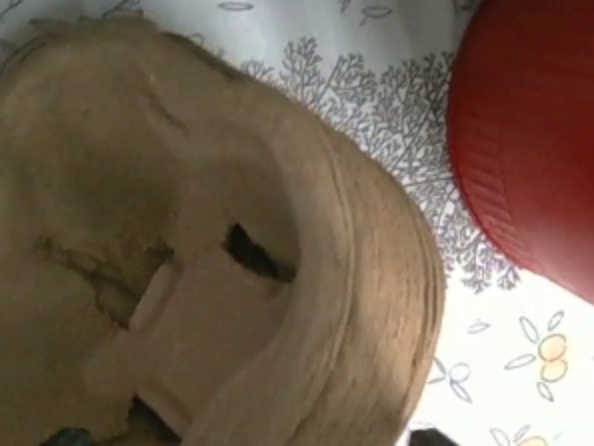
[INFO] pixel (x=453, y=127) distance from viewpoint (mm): 240
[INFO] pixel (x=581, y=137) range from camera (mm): 184
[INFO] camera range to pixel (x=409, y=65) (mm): 235
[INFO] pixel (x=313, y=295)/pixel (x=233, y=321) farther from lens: pixel (x=233, y=321)
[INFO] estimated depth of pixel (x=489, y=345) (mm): 263
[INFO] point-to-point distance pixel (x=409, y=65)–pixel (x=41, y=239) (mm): 109
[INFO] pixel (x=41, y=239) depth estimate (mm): 180
